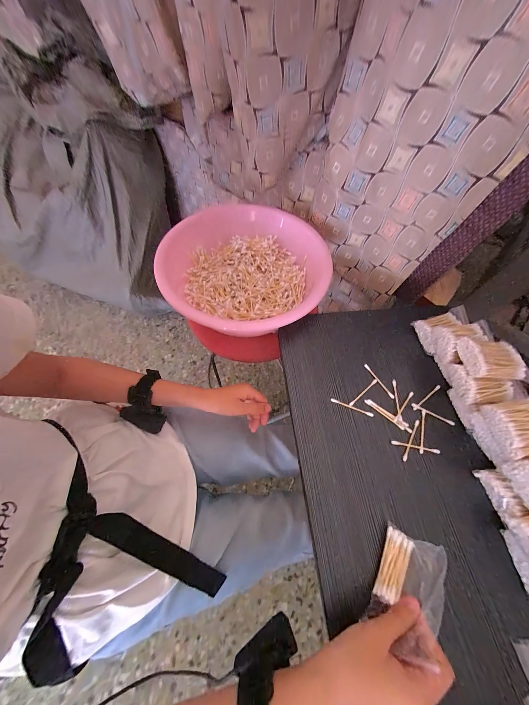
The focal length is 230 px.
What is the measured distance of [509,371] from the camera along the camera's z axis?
1.100 feet

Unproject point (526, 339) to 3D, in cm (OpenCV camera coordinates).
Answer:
(112.3, -5.7, 99.6)

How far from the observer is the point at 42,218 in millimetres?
741

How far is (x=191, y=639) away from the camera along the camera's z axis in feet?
1.93

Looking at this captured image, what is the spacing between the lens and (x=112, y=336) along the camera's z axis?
38.25 inches

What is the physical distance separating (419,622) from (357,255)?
62.8cm

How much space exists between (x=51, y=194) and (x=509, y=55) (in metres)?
1.03

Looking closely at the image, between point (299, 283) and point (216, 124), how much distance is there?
0.51 meters

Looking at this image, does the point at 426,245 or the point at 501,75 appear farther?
the point at 426,245

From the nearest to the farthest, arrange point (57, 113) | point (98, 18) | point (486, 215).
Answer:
point (486, 215) < point (98, 18) < point (57, 113)

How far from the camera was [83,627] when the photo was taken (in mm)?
279

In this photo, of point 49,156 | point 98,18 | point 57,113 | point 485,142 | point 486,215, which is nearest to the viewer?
point 485,142

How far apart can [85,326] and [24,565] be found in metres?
1.01

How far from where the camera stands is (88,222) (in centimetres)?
73.8

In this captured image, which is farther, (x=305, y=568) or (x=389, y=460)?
(x=305, y=568)

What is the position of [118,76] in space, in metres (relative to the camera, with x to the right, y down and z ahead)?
(-0.348, -0.658, 0.555)

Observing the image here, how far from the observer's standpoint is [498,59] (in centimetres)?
28.9

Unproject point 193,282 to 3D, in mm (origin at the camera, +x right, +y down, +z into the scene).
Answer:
(-156, -152, 509)

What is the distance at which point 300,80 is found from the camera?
0.43 metres

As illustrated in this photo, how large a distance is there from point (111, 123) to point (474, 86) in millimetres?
766

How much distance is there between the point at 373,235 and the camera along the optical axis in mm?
523

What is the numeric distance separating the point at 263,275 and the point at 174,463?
42.9cm
